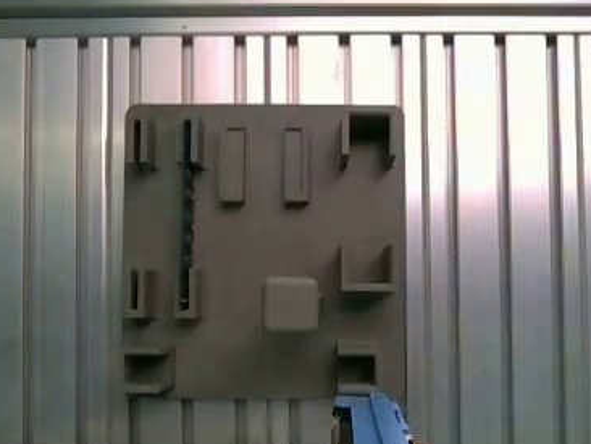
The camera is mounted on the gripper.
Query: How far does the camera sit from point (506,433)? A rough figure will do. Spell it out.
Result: four hundred fifty-three millimetres
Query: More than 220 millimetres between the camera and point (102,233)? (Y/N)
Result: Y
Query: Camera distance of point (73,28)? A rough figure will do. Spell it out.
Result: five hundred ten millimetres
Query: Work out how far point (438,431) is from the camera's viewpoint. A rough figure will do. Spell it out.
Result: four hundred fifty-six millimetres
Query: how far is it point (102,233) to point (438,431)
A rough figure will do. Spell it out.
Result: two hundred ninety-one millimetres
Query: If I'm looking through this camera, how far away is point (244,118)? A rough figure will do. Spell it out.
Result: four hundred eighty-two millimetres
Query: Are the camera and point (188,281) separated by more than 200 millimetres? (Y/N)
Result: Y
